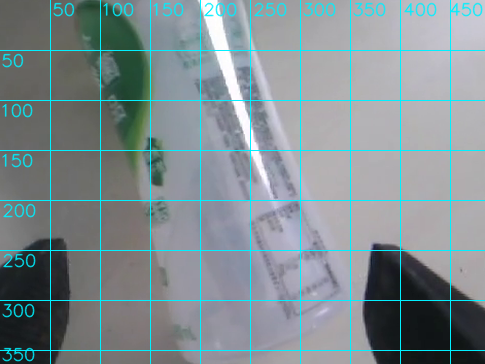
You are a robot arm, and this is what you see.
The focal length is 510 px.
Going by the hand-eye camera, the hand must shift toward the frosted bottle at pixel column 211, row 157 up.
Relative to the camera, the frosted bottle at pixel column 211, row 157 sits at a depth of 158 millimeters.
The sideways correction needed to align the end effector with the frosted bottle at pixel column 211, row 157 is 4 millimeters to the left.
